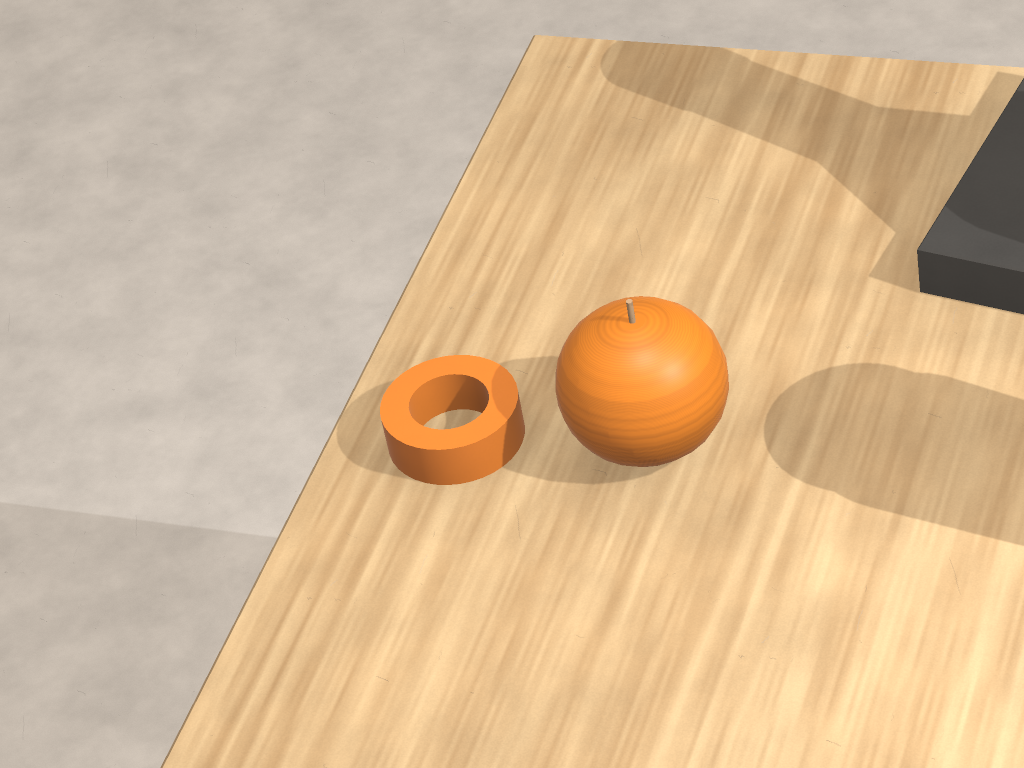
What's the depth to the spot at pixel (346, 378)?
approximately 2522 mm
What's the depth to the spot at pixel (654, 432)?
approximately 1121 mm
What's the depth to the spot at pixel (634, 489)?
approximately 1149 mm
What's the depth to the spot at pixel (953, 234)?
approximately 1197 mm
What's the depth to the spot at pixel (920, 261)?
approximately 1198 mm
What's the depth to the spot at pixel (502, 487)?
approximately 1161 mm
